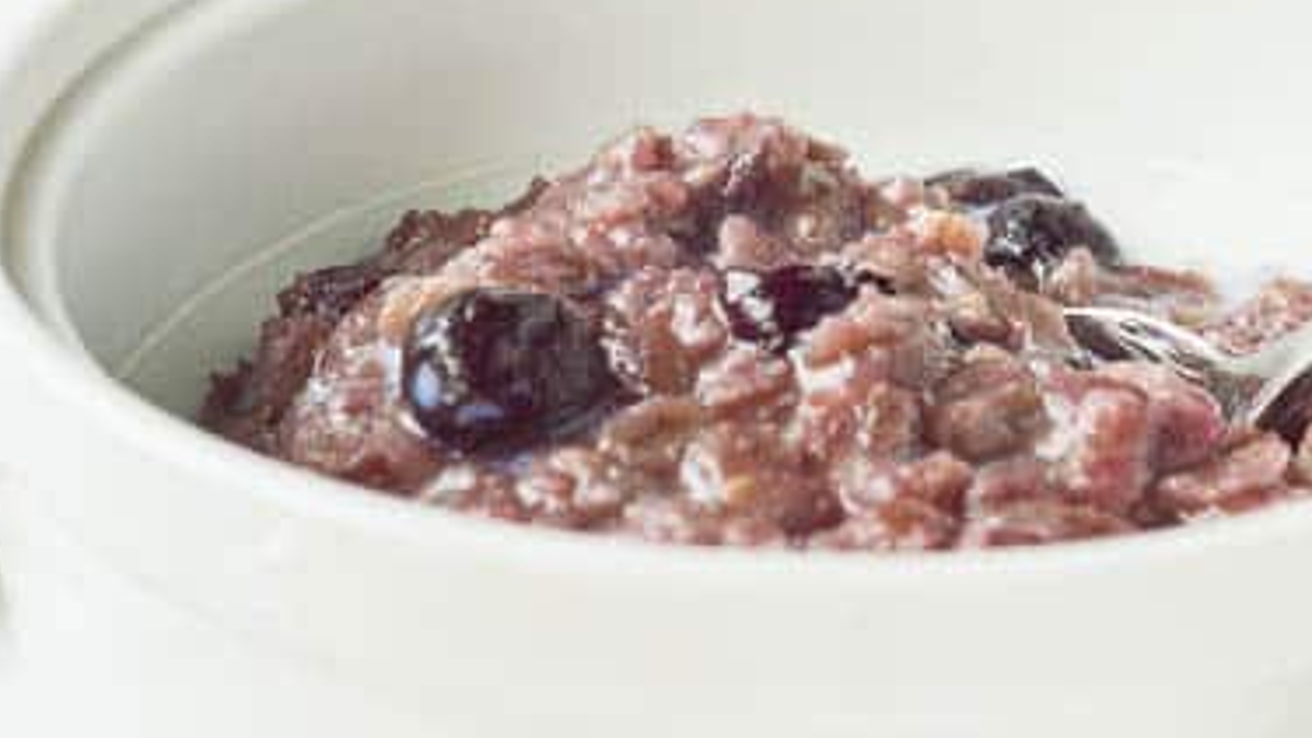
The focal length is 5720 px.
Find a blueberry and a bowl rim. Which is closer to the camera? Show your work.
Blueberry: at (505, 372), depth ≈ 36.0 cm
Bowl rim: at (628, 561), depth ≈ 32.2 cm
Depths: 32.2 < 36.0
Closer: bowl rim
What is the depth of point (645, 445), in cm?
35.8
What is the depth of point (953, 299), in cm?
37.2
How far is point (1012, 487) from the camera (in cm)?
35.2
